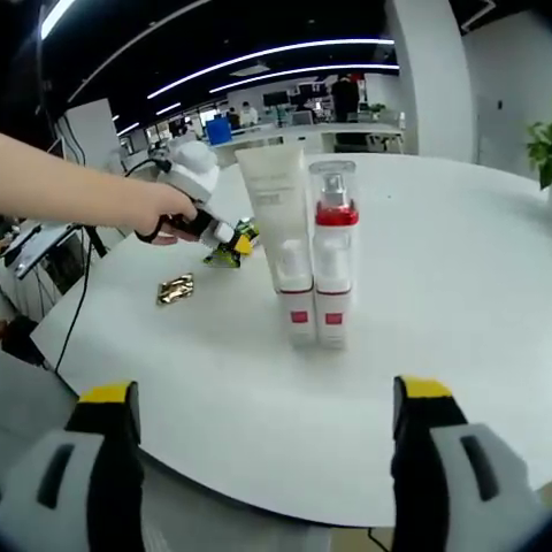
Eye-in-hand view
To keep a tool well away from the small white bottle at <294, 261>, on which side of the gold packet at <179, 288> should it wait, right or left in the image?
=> left
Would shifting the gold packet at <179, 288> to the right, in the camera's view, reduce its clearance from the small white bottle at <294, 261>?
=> yes
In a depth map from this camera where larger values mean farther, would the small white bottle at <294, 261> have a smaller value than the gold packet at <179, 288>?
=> yes
